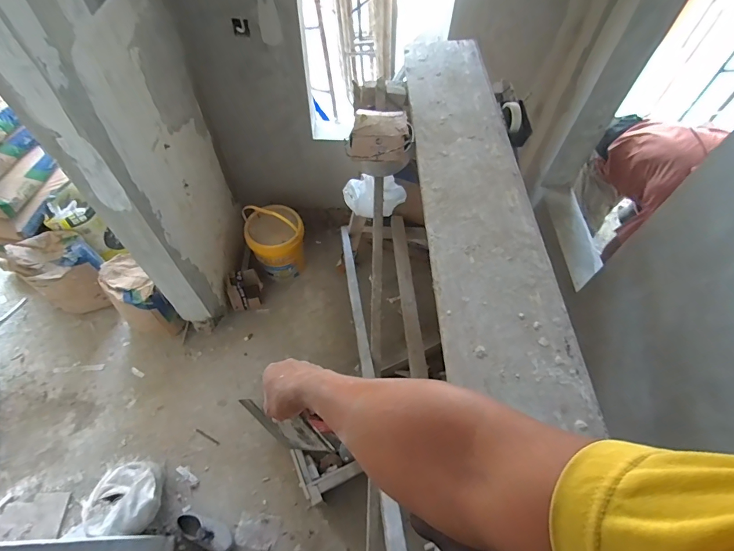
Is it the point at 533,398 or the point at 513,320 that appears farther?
the point at 513,320

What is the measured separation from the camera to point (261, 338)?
7.258ft

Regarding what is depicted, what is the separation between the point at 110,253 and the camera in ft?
7.263

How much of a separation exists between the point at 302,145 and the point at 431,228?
1.423 metres

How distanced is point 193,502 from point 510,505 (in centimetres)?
200.8

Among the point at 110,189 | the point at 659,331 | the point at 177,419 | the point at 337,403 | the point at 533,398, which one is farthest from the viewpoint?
the point at 177,419

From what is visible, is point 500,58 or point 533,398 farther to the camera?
point 500,58

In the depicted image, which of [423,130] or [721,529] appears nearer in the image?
[721,529]

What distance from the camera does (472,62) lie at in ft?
4.366

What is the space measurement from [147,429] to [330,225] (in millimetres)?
1559

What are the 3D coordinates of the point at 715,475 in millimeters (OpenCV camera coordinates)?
(148, 85, 164)

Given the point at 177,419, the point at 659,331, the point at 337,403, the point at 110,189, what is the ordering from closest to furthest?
the point at 337,403 → the point at 659,331 → the point at 110,189 → the point at 177,419

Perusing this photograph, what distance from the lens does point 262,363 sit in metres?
2.134

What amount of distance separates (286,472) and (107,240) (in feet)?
5.250

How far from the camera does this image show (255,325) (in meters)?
2.238

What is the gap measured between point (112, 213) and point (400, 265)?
123.2cm

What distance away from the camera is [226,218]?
2220 millimetres

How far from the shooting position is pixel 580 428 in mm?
685

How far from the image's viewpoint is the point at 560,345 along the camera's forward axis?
2.534 ft

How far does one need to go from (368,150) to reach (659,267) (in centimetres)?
88.8

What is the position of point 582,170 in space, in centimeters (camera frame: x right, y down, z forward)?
(111.7, -54.6, 199.4)

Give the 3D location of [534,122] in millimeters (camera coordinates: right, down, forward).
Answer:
(830, -756, 1908)

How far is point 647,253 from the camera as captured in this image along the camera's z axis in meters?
1.128
